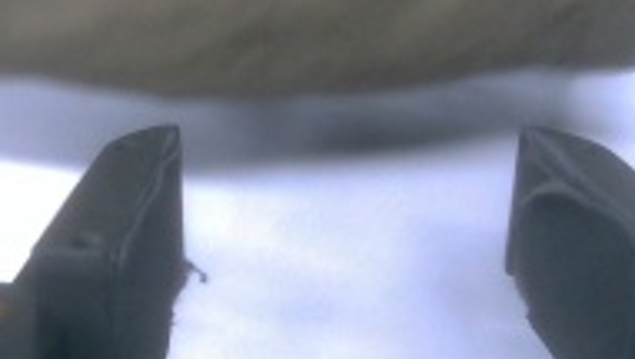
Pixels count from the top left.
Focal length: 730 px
Please determine how far apart pixel column 81, row 134 and pixel column 407, row 4 are. Give it in centimetres. -> about 7 centimeters
Tell me the distance from the viewpoint to pixel column 14, row 151. Give it in centimetres. -> about 14 centimeters
Camera-wise, pixel column 407, row 4 or pixel column 221, row 234, which is closer? -> pixel column 407, row 4
Pixel column 204, row 171 is how far from the camera? Give it in centimetres. -> about 14 centimeters
From this vantage point, how far off is pixel column 81, row 134? Give it in centimetres. -> about 14 centimeters
